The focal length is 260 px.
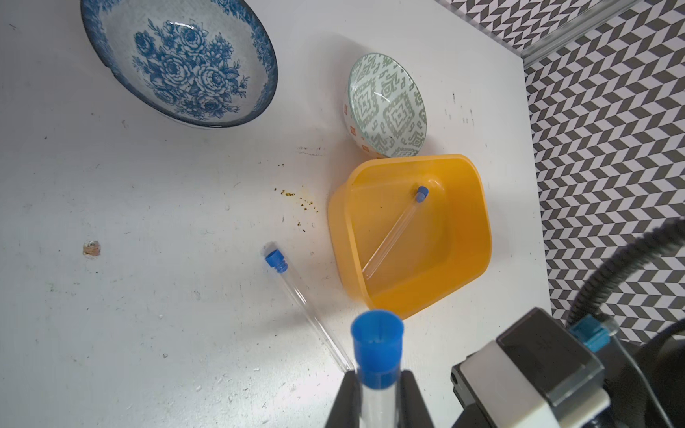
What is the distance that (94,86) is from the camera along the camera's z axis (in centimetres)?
23.3

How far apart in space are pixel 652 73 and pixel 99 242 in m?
0.916

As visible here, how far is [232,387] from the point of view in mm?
251

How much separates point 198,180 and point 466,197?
36.6 cm

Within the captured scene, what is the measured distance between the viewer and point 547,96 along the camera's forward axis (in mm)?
651

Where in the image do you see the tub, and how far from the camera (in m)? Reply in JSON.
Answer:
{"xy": [394, 232], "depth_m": 0.377}

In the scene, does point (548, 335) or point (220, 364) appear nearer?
point (548, 335)

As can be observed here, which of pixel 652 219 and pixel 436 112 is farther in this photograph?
pixel 652 219

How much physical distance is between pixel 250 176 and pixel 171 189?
0.228 feet

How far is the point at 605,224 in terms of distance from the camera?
0.569 m

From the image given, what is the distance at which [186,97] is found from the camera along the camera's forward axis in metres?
0.249

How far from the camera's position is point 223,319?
0.255m

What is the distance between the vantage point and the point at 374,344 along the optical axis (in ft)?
0.246

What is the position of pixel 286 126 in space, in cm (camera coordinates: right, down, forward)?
(-6.2, -9.3, 31.3)

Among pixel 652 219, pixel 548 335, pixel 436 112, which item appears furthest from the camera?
pixel 652 219

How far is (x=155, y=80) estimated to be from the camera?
9.28 inches

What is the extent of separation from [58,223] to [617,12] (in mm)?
956

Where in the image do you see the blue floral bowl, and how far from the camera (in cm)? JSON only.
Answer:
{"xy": [179, 48], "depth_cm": 24.9}

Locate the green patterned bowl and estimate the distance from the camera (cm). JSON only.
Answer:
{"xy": [387, 106], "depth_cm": 37.1}

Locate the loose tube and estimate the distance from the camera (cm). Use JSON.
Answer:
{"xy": [314, 314], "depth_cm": 30.1}

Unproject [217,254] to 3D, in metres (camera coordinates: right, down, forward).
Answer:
(-0.117, 0.037, 0.260)

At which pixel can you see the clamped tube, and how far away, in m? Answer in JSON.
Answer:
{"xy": [377, 355], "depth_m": 0.075}
